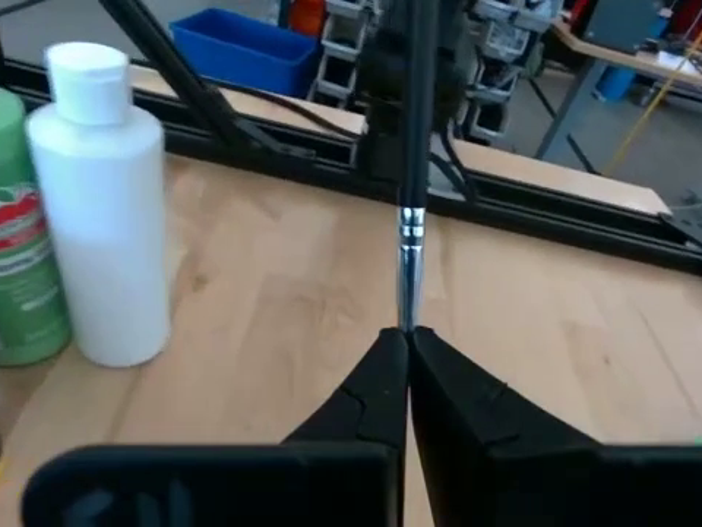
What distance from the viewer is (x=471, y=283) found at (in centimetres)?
39.2

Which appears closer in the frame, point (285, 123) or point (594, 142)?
point (285, 123)

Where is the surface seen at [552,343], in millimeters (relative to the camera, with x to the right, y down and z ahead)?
(153, 61, 359)

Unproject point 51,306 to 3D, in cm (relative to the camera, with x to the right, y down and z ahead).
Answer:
(-15.1, 2.2, 24.2)

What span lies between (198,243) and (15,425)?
0.162 meters

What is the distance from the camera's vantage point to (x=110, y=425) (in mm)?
240

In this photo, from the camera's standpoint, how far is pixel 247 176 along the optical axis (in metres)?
0.435

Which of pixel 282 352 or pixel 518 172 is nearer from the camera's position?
pixel 282 352

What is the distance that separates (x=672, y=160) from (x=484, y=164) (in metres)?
3.120

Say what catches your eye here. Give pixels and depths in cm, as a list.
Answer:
- thin dark-handled brush (410, 220): 10.9 cm
- white bottle (104, 205): 19.4 cm

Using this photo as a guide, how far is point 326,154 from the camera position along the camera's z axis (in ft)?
1.586

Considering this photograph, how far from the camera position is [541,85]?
339.4 centimetres

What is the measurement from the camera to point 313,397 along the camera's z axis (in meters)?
0.279

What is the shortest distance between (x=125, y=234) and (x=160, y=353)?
0.314 ft

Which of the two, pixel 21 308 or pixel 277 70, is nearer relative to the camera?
pixel 21 308

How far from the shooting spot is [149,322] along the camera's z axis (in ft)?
0.834

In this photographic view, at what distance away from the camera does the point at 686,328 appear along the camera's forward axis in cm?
41.2

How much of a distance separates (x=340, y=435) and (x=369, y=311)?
0.927 feet
